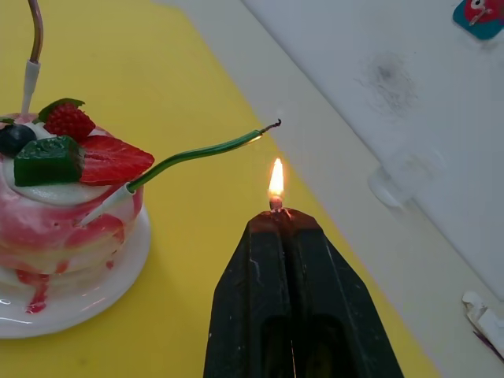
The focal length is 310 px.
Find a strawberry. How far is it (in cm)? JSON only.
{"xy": [113, 161], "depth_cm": 14.2}
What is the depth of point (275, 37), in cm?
68.9
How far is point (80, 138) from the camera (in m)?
0.144
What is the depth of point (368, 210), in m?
0.430
